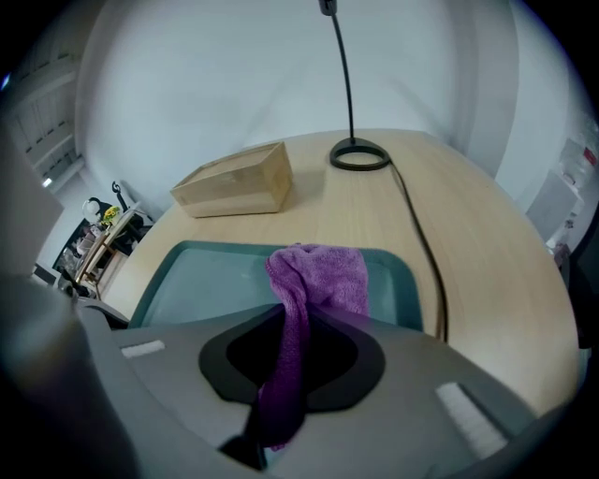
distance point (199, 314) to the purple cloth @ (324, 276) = 14.7 cm.
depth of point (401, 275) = 11.0 cm.
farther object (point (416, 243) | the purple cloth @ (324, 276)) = Point (416, 243).
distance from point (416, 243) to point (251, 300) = 19.1 cm.
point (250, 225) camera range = 21.4 cm.
